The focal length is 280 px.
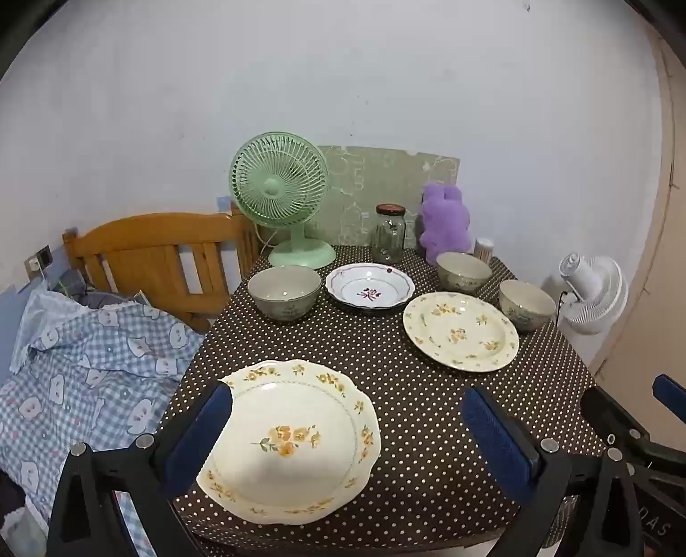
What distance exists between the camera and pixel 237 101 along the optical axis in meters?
0.595

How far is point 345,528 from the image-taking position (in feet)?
0.596

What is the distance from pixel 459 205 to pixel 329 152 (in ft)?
1.211

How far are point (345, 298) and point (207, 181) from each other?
1.769ft

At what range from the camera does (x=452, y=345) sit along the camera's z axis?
41.4 centimetres

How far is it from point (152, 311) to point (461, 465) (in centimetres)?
97.2

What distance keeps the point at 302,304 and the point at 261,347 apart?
0.095 m

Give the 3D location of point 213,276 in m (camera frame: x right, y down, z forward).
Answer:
(-0.418, -0.013, 0.821)

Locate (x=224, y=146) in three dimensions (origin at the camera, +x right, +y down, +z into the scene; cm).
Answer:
(-32.5, -37.2, 65.5)

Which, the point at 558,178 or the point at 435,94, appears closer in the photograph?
the point at 435,94

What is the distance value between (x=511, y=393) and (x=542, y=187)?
692mm

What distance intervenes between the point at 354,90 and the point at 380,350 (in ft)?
2.039

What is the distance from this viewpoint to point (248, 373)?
32.4cm

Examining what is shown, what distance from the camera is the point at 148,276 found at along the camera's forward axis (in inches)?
32.44

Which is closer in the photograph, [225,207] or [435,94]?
[435,94]

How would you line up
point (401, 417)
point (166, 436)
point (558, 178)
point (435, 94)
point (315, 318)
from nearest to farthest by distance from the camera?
point (166, 436), point (401, 417), point (315, 318), point (435, 94), point (558, 178)

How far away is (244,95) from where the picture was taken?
1.927ft

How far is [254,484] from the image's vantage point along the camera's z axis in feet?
0.700

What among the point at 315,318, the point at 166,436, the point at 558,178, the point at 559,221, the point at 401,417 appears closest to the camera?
the point at 166,436

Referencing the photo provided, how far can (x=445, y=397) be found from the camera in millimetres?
330

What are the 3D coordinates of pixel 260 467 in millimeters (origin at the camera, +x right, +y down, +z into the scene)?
(-89, 198, 233)

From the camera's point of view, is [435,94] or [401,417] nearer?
[401,417]

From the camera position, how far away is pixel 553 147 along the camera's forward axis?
1.978 feet
